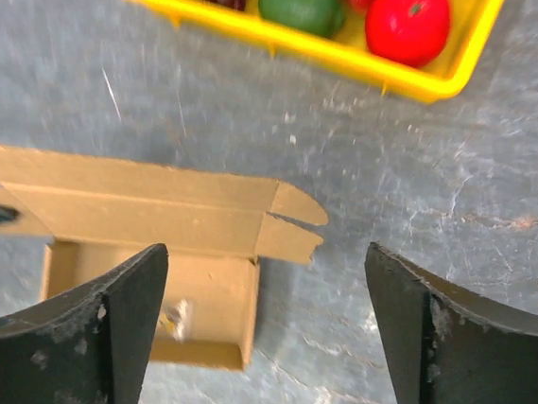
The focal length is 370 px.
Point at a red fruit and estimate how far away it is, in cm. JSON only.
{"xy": [407, 21], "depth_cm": 31.0}
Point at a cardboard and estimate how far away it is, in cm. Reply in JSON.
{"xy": [105, 208], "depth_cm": 25.3}
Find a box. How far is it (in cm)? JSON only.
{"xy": [478, 7], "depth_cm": 32.2}
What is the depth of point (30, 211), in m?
0.26
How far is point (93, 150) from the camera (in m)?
0.44
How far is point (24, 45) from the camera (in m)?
0.48
